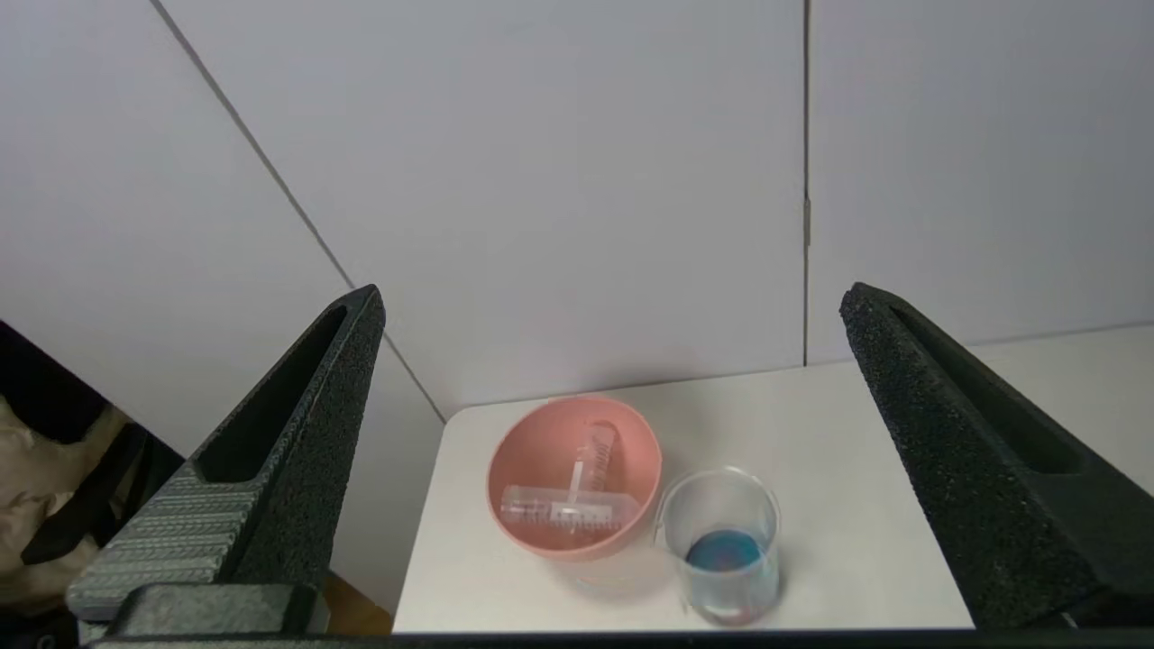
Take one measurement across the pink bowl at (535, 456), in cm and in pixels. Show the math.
Real size ≈ 14.6 cm
Edges: (488, 479), (659, 479)
Size in pixels = 659 - 488 = 171 px
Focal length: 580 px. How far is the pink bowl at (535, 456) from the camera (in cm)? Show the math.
Distance = focal length · real size / size in pixels = 580 · 14.6 / 171 = 49.5 cm
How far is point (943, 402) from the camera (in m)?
0.088
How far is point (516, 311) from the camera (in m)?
0.554
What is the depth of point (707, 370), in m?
0.598
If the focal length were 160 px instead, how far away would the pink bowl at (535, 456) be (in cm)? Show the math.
Distance = focal length · real size / size in pixels = 160 · 14.6 / 171 = 13.7 cm
